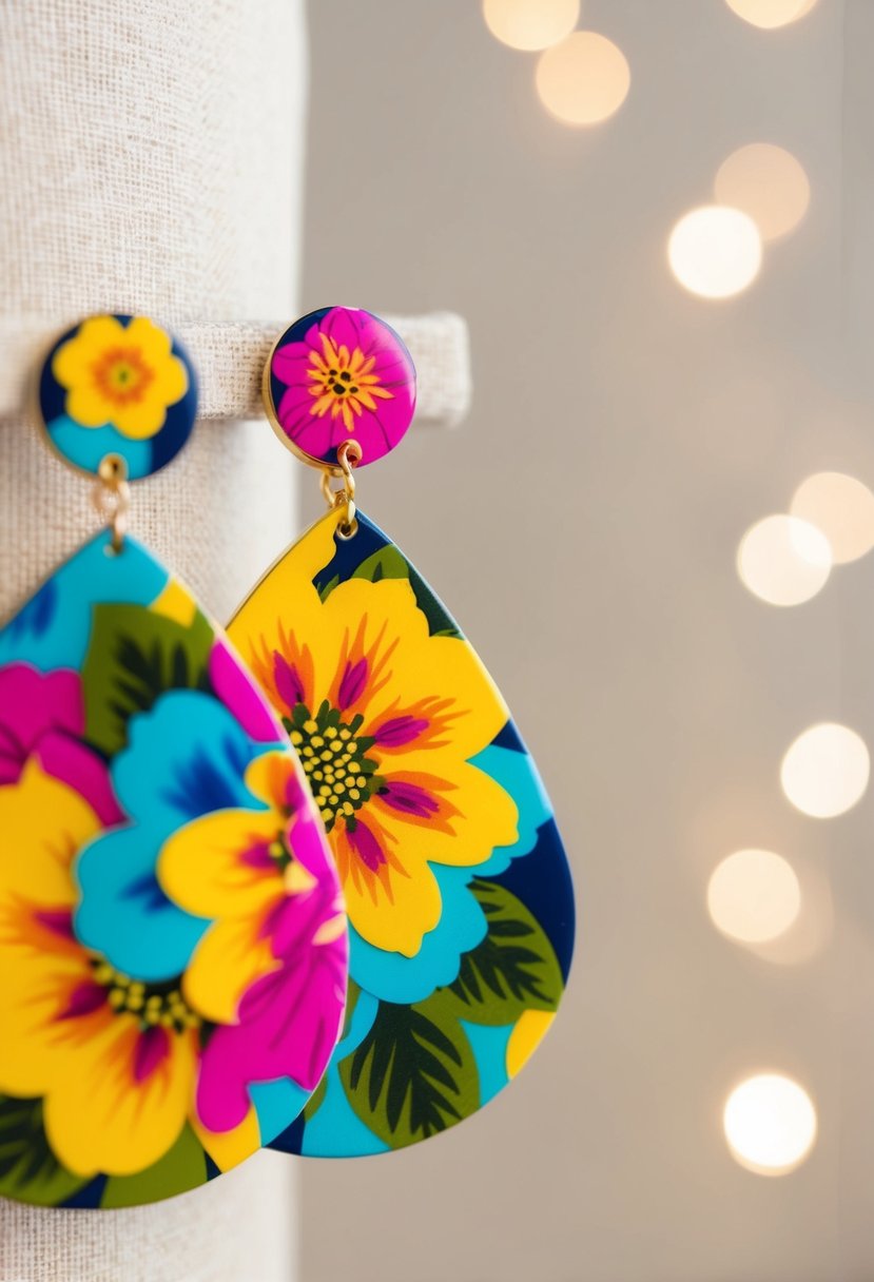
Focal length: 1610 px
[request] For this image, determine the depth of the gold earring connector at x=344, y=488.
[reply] 5.5 in
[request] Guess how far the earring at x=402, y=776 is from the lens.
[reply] 5.5 in
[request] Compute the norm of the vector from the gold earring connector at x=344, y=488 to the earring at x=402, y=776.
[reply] 1.0 in
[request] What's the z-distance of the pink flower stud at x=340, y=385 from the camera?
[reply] 5.4 in
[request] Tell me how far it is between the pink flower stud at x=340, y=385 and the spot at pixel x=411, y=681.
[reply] 1.0 in
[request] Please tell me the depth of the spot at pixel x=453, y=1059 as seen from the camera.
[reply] 5.5 in
